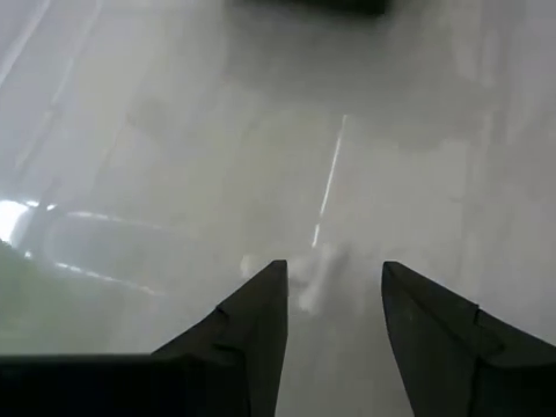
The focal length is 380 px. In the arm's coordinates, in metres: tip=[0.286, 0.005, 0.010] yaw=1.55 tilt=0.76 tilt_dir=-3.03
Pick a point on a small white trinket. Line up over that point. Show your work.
Small white trinket: at (316, 276)
Spot straight below the gripper: (338, 287)
Error right in the image ≈ -0.007 m
Error up in the image ≈ 0.004 m
Image right, in the arm's axes = (cos(yaw), sin(yaw)) = (cos(1.55), sin(1.55)) = (0.021, 1.000)
Image up, in the arm's axes = (-sin(yaw), cos(yaw)) = (-1.000, 0.021)
Move = error right * image right + error up * image up = -0.007 * (0.021, 1.000) + 0.004 * (-1.000, 0.021) = (-0.004, -0.007) m
New position = tip + move = (0.286, 0.005) + (-0.004, -0.007) = (0.282, -0.002) m
Length of the move = sqrt((-0.004)^2 + (-0.007)^2) = 0.008 m
Lined up to begin with (within 0.02 m)? 0.008 < 0.02, so yes
